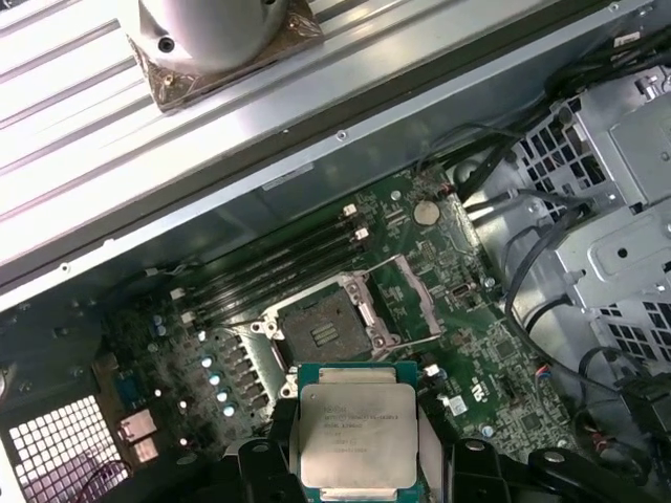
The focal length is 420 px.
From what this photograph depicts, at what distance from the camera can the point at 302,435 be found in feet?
0.497

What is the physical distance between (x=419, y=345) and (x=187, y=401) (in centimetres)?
18.7

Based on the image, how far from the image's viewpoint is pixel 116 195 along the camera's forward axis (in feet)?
1.196

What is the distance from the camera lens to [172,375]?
0.328 metres

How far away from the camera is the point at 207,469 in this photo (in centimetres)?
10.5

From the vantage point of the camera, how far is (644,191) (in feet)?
0.819

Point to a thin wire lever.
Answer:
[416, 342]

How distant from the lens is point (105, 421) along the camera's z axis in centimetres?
29.0

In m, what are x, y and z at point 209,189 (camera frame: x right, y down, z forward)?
(-0.055, -0.030, 0.186)

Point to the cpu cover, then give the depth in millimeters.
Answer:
(423, 297), 327 millimeters

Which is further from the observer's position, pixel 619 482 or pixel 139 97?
pixel 139 97

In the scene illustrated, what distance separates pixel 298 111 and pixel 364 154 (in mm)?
142

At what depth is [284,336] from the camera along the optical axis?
325mm

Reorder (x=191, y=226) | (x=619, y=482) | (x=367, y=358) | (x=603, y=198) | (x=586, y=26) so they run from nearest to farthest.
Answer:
(x=619, y=482), (x=586, y=26), (x=191, y=226), (x=603, y=198), (x=367, y=358)

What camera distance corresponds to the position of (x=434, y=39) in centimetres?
36.7

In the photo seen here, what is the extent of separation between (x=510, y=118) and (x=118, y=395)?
1.230ft

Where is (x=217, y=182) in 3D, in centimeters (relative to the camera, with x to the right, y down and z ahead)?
(-5.2, -3.3, 18.6)

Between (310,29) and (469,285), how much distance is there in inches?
10.10

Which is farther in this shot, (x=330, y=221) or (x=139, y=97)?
(x=139, y=97)
